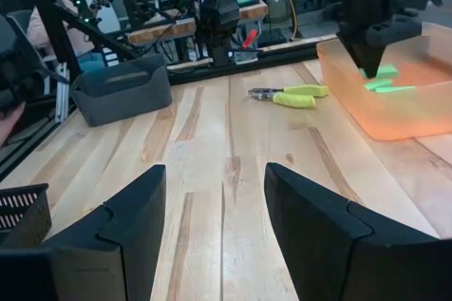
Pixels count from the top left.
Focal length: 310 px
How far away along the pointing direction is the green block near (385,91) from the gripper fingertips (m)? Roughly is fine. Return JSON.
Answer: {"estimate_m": 0.24}
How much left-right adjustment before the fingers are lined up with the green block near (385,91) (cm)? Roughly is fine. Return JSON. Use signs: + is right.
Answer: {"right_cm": 20}
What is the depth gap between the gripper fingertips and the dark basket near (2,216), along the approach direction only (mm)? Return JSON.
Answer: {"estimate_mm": 211}
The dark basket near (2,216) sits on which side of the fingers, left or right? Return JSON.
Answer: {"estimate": "left"}
